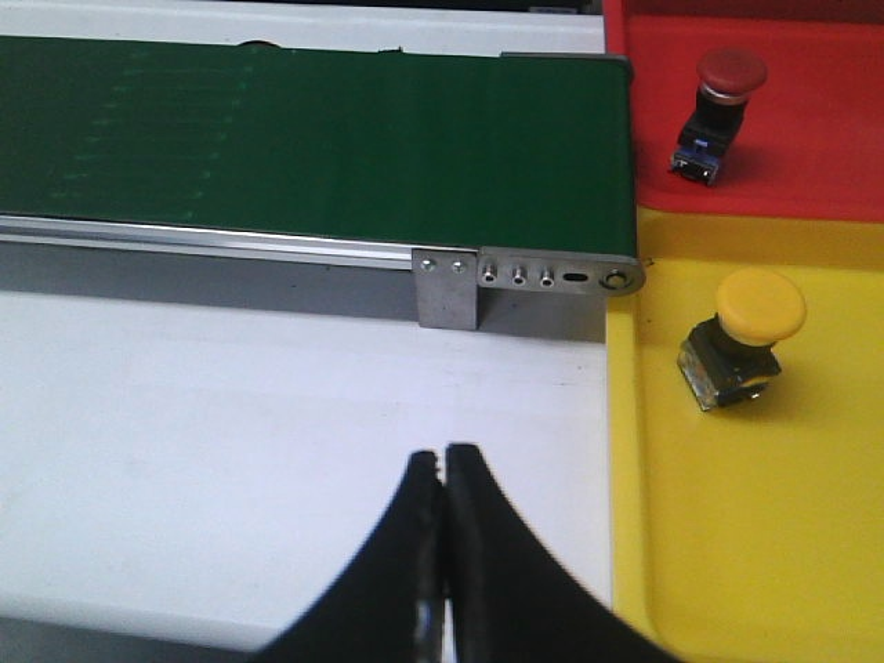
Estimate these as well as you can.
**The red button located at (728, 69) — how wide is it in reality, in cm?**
around 3.6 centimetres

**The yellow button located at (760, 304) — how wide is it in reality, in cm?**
around 3.7 centimetres

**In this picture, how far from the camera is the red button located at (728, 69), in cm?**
around 38.5 centimetres

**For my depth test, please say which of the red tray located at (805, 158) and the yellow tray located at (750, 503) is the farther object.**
the red tray

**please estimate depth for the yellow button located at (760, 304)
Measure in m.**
around 0.298 metres

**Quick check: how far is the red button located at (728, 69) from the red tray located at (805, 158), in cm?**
around 10.7 centimetres

